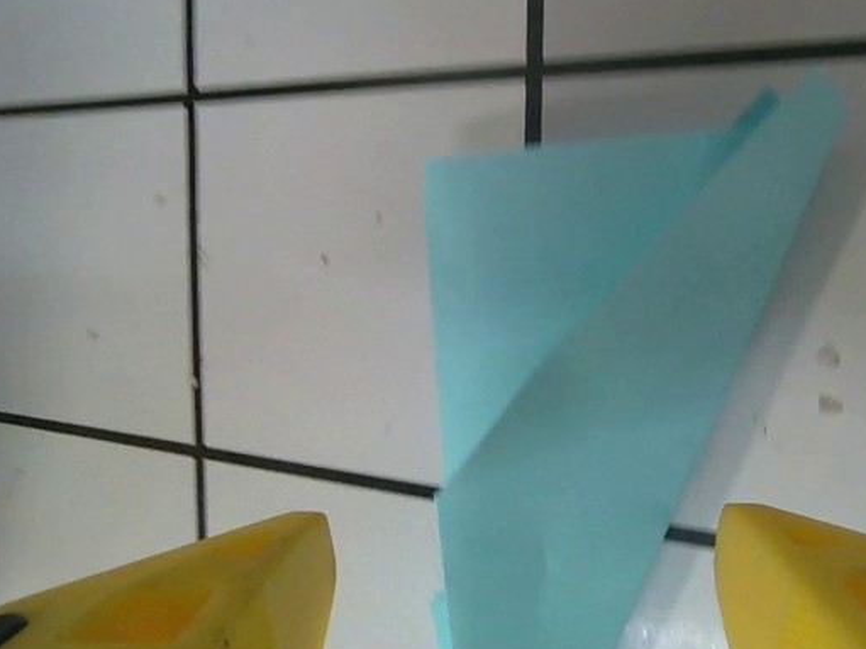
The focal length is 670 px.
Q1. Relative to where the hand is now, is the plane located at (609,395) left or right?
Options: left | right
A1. right

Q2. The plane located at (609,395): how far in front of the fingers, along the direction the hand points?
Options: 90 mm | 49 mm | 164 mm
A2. 49 mm

